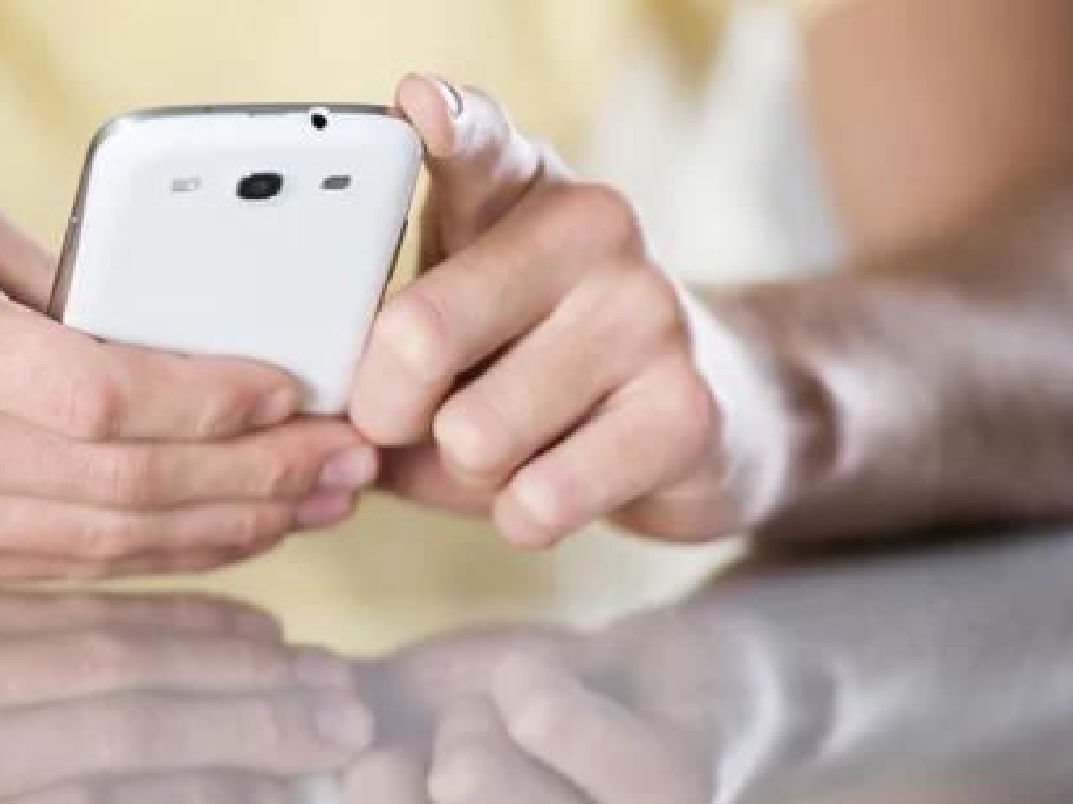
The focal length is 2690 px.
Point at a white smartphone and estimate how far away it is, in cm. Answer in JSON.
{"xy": [242, 234], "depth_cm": 55.0}
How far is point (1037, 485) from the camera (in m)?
0.68
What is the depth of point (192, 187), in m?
0.54
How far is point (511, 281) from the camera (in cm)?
57.5
